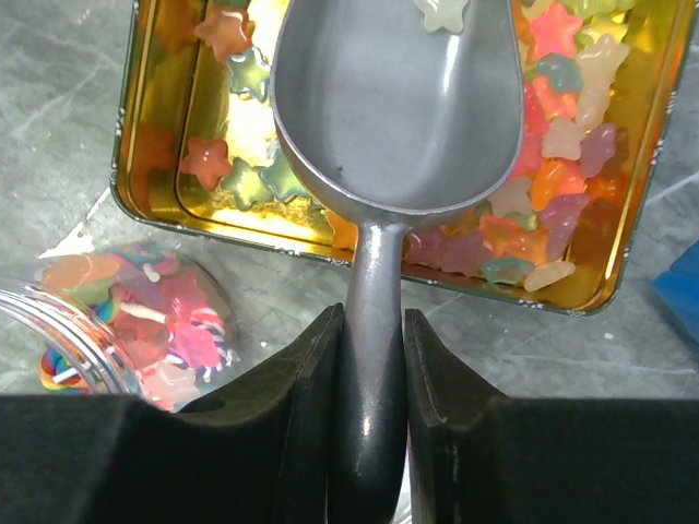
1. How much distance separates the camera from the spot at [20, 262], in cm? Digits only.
21.5
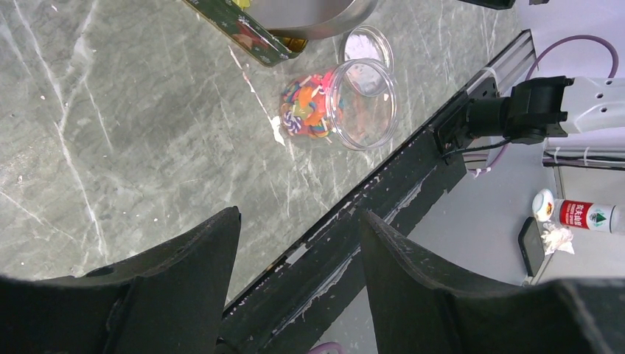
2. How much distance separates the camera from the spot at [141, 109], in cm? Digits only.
27.4
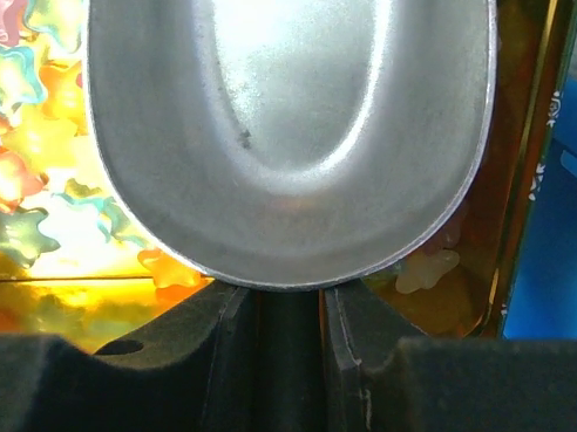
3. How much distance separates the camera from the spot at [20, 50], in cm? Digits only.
13.5
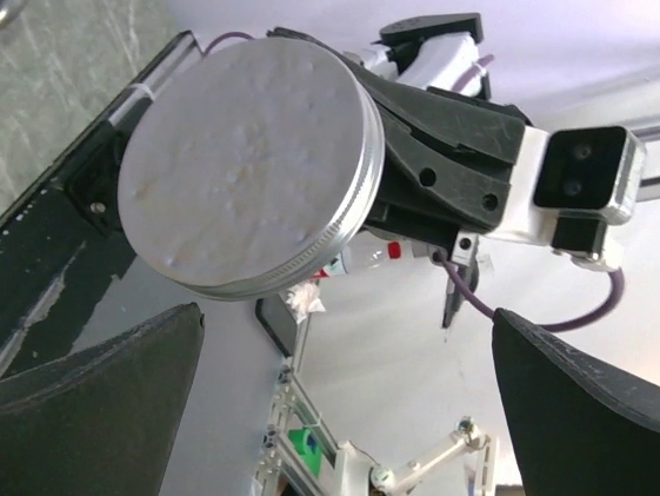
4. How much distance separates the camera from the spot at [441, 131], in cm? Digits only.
21.3
